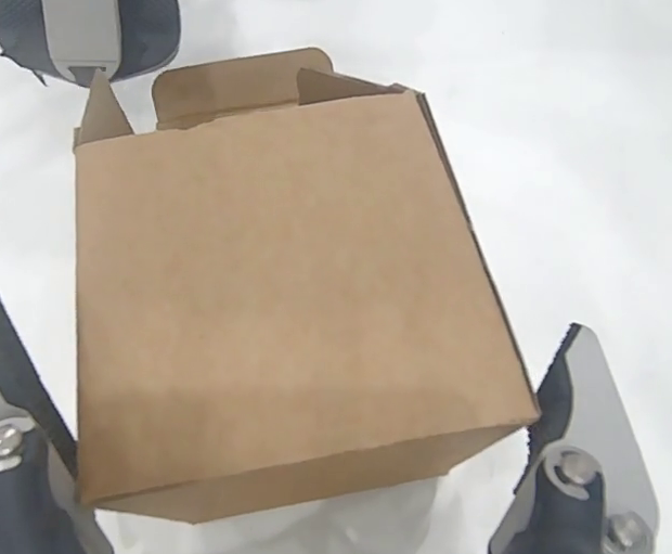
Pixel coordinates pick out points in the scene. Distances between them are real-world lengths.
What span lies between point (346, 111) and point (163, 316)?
63 mm

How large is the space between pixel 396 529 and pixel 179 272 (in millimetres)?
103

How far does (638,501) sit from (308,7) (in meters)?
0.256

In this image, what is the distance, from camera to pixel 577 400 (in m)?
0.097

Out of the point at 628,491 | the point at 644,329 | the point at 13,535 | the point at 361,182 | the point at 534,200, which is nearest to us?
the point at 13,535

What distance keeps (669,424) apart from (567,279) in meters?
0.058

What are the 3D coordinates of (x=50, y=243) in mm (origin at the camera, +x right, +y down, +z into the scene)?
(-113, -14, 198)

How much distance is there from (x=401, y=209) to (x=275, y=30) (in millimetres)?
185

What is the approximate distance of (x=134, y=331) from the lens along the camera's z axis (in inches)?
3.83

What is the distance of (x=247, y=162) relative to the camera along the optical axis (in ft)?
0.381

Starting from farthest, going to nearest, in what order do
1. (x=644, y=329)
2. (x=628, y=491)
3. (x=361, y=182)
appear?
(x=644, y=329) → (x=361, y=182) → (x=628, y=491)

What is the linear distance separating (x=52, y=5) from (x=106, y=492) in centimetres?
13.5

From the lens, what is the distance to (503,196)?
8.30 inches

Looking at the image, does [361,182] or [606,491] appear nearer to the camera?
[606,491]

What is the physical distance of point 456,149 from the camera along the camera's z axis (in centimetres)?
22.2

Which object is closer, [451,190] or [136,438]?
[136,438]

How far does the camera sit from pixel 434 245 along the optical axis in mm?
106

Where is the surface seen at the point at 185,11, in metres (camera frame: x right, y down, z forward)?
(-0.076, -0.135, 0.262)

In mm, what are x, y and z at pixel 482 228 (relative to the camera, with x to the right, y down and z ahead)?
(56, -18, 204)

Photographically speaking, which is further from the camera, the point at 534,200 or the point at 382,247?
the point at 534,200

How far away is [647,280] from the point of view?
0.195 m

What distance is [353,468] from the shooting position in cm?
10.6

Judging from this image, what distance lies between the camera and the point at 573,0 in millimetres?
269
